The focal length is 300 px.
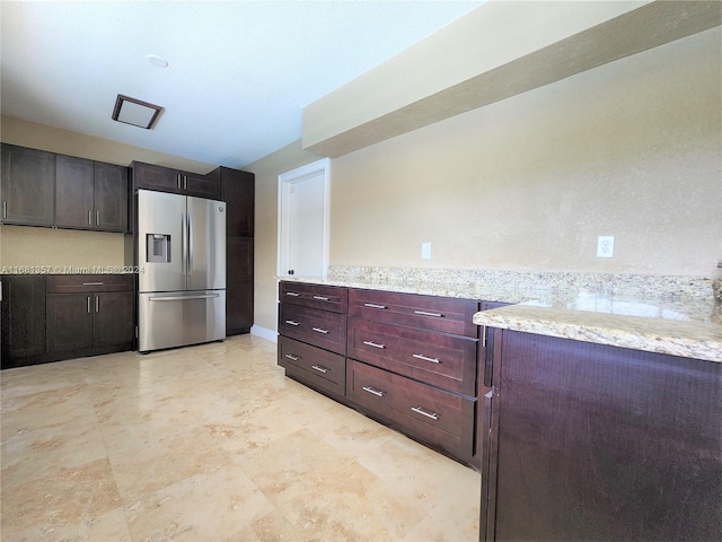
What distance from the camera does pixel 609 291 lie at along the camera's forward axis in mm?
1546

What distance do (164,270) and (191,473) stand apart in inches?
105

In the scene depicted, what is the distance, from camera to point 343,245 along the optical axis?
119 inches

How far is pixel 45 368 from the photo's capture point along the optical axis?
2.94 m

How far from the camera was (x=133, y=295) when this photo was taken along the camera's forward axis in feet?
11.5

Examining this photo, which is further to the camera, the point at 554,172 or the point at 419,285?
the point at 419,285

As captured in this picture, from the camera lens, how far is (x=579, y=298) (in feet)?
5.36

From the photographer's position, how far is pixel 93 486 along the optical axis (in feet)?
4.64

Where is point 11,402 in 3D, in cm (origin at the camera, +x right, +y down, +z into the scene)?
(-259, 98, 220)

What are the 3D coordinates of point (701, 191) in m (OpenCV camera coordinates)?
(1.55, -0.36, 1.36)

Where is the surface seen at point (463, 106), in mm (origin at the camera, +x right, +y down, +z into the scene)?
(698, -1122, 2029)

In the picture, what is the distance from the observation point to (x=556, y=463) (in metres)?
0.72

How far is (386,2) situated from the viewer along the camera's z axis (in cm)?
170

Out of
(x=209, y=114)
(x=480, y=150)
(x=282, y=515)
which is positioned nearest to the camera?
(x=282, y=515)

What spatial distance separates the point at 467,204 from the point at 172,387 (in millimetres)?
2801

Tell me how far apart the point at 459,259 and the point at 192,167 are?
4.23 m

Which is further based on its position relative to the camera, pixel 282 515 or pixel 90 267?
pixel 90 267

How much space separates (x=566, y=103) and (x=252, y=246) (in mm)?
3947

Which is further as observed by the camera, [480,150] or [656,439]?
[480,150]

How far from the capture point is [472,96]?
1.90 meters

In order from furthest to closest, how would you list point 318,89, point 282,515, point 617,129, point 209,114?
point 209,114 > point 318,89 > point 617,129 > point 282,515

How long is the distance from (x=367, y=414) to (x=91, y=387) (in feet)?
7.66

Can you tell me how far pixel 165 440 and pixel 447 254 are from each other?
2.19 metres
